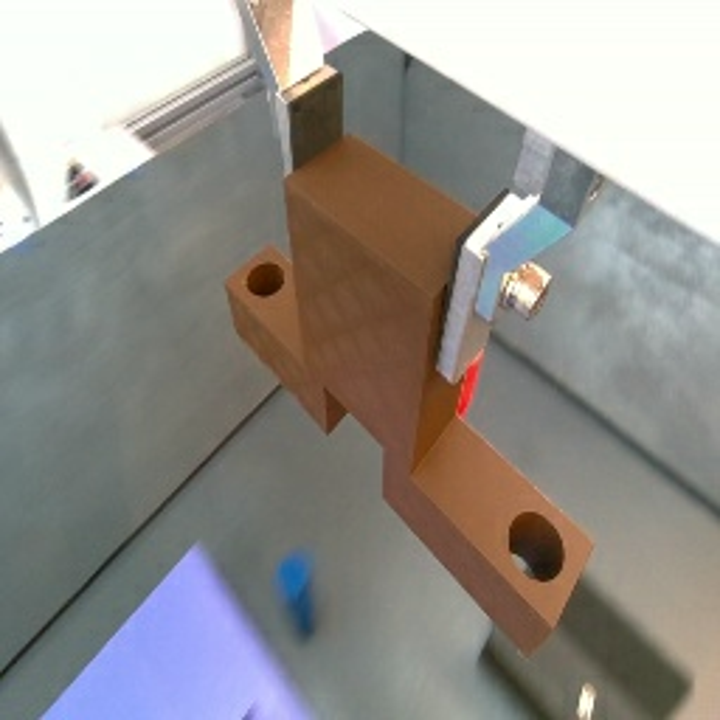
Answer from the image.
What's the z-distance of the spot at 88,57 from the camera?
A) 68.3 centimeters
B) 46.3 centimeters
A
What's the camera's distance to the spot at 262,133?
A) 181.7 centimeters
B) 46.8 centimeters
C) 92.2 centimeters
D) 23.7 centimeters
B
Please tell me the depth of the spot at 451,344 as seen from the camera.
A) 12.8 centimeters
B) 21.3 centimeters
A
Need depth of the spot at 493,414 from the camera.
A) 13.7 centimeters
B) 25.3 centimeters
C) 86.1 centimeters
D) 46.7 centimeters
D
Looking at this photo, what's the depth of the spot at 400,277?
A) 12.4 centimeters
B) 6.0 centimeters
C) 2.9 centimeters
D) 1.4 centimeters
A
Is the spot at 634,127 or the spot at 133,246 the nearer one?
A) the spot at 634,127
B) the spot at 133,246
A
